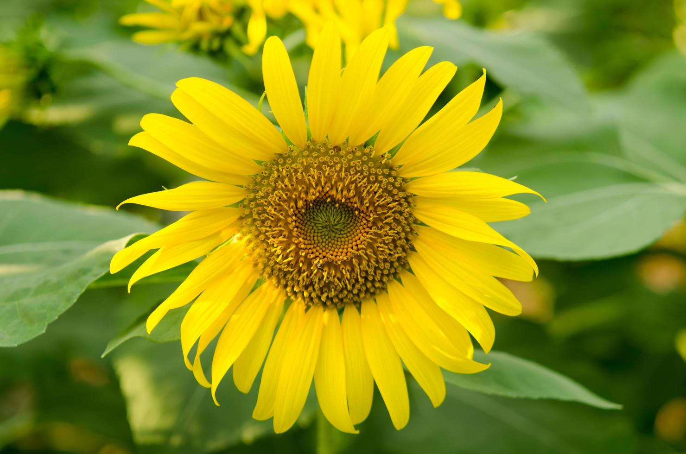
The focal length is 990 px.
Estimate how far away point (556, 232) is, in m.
0.460
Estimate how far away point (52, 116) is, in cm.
55.1
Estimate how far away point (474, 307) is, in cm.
35.6
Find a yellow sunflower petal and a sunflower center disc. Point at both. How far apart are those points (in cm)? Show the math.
Yellow sunflower petal: pixel (466, 186), depth ≈ 35.2 cm
Sunflower center disc: pixel (328, 223), depth ≈ 40.3 cm
Difference in the image plane ≈ 5.1 cm
Depth difference = 40.3 − 35.2 = 5.1 cm
Total distance = √(difference in the image plane² + depth difference²) = √(5.1² + 5.1²) = 7.2 cm
